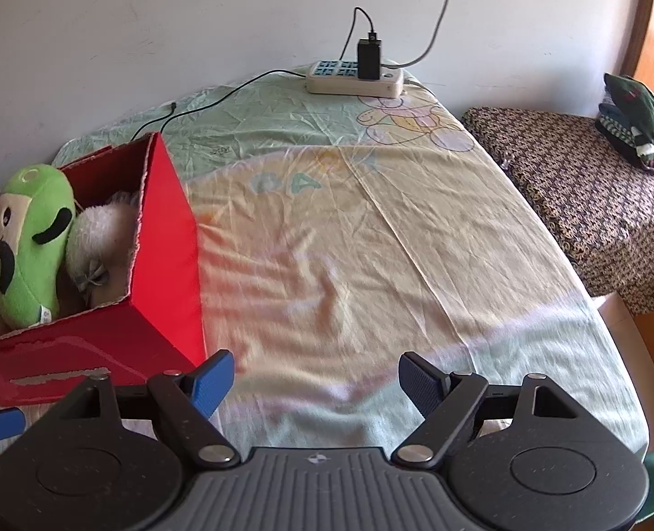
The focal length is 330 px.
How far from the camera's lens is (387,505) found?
0.043m

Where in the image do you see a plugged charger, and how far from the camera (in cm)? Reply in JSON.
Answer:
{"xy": [369, 59], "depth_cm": 46.4}

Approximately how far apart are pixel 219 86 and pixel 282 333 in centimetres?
54.7

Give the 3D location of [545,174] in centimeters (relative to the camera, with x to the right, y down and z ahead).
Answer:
(46.0, -19.3, 58.7)

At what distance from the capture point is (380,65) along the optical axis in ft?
1.548

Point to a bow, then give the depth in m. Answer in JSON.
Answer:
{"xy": [93, 275], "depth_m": 0.202}

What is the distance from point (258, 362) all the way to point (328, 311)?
0.075m

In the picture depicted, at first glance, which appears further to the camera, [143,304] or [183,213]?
[183,213]

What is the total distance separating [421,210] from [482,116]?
54.3 centimetres

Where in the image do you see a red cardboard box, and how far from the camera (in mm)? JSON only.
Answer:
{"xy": [168, 269], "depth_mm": 236}

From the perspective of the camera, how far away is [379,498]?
4.4 cm

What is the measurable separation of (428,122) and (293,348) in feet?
1.287

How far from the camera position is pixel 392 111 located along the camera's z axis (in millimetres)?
491

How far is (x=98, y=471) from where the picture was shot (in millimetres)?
42

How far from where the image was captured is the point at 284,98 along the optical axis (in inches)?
21.04

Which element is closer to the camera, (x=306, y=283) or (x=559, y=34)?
(x=306, y=283)

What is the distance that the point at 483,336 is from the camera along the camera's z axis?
0.877 ft

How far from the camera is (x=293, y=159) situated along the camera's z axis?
0.422 meters

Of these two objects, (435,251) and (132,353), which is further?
(435,251)

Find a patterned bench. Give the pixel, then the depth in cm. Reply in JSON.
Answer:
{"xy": [591, 196], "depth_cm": 55.1}

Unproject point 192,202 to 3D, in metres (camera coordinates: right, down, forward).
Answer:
(-0.166, -0.079, 0.390)
